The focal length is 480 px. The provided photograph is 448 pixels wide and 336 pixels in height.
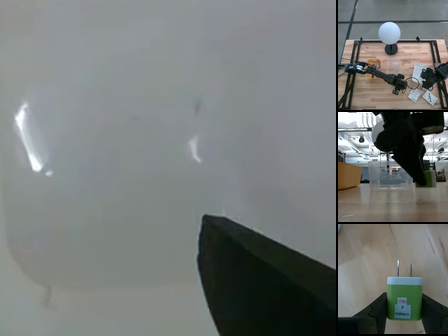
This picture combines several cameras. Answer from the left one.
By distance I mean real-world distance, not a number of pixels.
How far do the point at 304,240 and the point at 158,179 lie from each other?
2.47 inches

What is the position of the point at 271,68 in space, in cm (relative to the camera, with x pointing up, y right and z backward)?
(4.0, 4.0, -20.4)

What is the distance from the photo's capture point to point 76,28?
189mm

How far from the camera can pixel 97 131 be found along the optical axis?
19.2cm

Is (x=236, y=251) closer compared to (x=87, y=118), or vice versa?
(x=236, y=251)

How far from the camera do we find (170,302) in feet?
0.652

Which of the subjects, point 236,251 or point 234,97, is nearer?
point 236,251

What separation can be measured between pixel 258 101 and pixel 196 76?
0.087 ft

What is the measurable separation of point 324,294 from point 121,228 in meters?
0.124

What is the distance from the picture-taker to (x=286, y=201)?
0.677 feet

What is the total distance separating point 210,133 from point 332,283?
12.3cm

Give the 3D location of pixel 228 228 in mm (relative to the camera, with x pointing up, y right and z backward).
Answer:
(-12, 12, -104)

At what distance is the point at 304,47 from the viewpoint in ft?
0.678

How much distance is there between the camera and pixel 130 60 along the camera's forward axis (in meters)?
0.194

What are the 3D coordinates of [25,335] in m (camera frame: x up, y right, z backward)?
(-0.068, -0.057, -0.188)

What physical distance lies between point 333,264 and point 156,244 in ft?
0.231

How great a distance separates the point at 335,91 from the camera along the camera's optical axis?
209 millimetres

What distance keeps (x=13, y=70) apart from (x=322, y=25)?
124 millimetres

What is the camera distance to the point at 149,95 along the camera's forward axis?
19.6cm

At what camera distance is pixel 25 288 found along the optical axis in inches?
7.38

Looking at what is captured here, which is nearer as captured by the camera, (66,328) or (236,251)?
(236,251)
